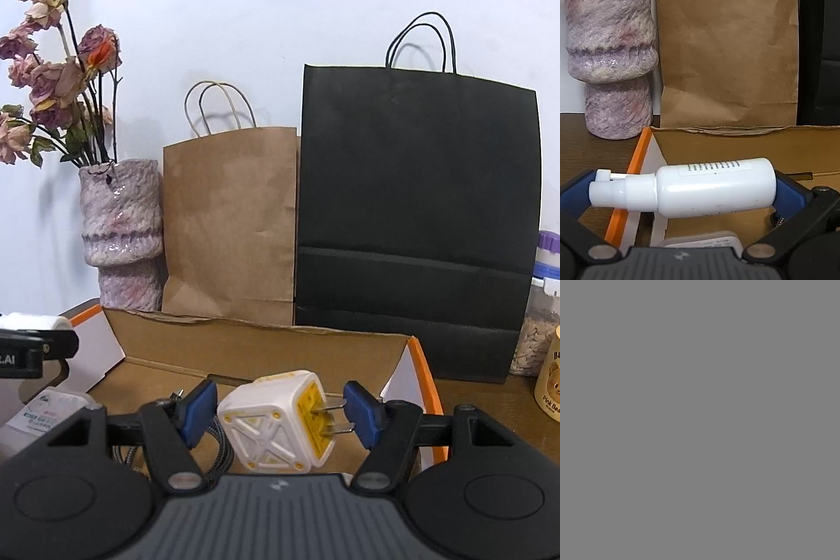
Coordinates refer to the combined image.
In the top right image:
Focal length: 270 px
(1) Give your best guess for how wide the white spray bottle near column 695, row 188 is. Measure in cm. No need to be exact.
Solution: 3 centimetres
(2) Give me the range from the camera to the brown paper bag near column 728, row 38.
(1) 36 centimetres
(2) 19 centimetres
Solution: 1
